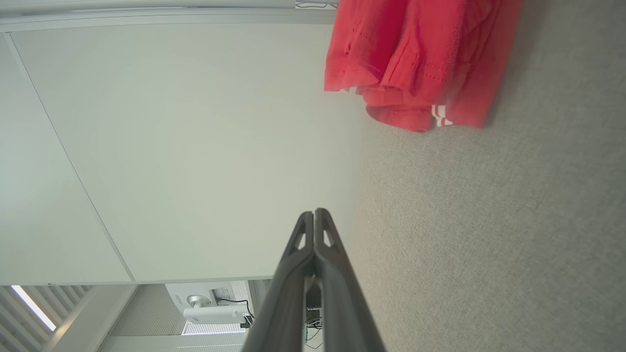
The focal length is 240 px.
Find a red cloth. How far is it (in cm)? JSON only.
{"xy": [418, 50], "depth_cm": 14.0}
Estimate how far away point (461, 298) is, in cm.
18.2
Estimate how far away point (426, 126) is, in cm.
21.9
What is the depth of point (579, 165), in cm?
10.4
